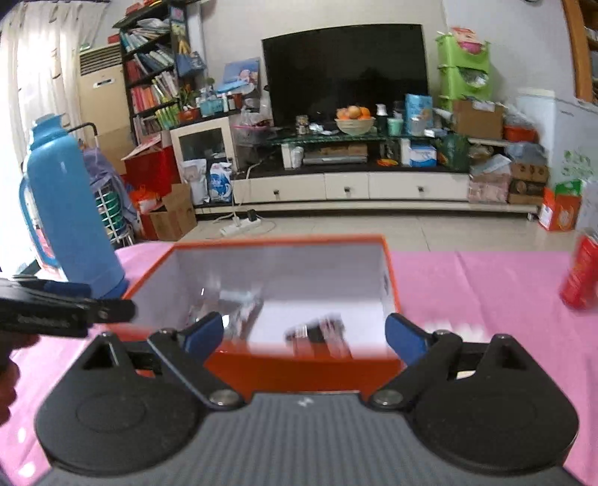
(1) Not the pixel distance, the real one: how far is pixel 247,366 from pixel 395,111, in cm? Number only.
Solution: 152.2
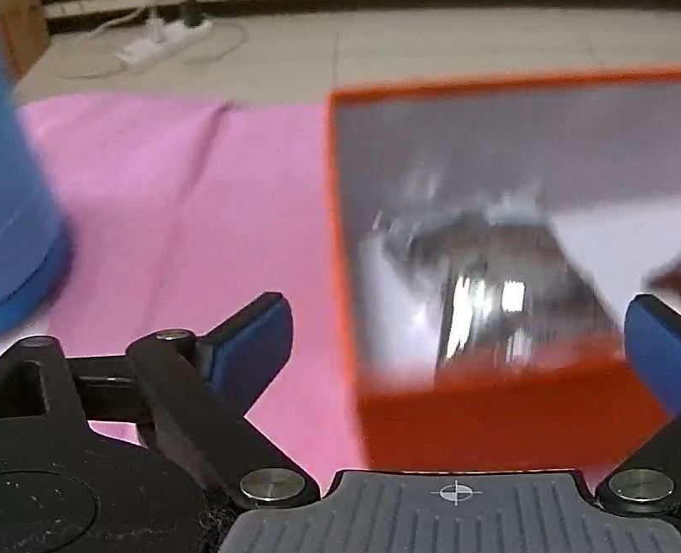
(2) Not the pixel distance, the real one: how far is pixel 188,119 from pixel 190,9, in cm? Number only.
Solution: 107.1
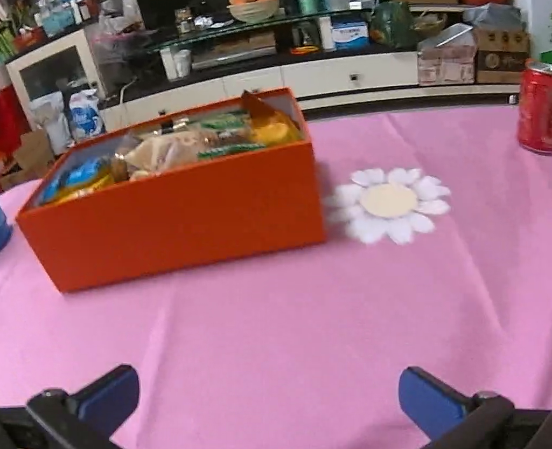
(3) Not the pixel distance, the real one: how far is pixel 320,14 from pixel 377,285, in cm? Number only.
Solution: 147.5
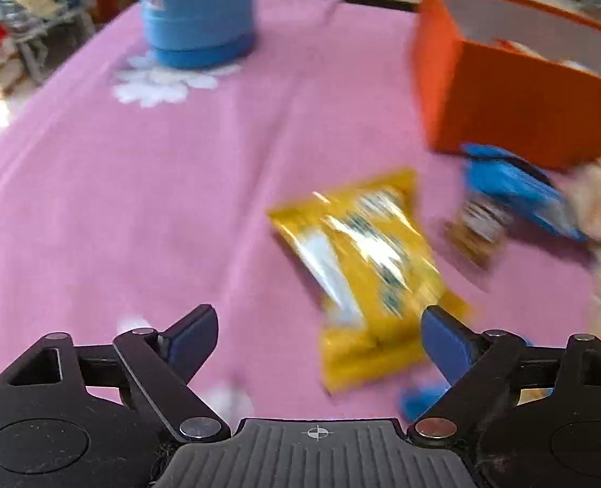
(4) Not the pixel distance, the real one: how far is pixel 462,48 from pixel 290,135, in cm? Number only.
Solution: 15.0
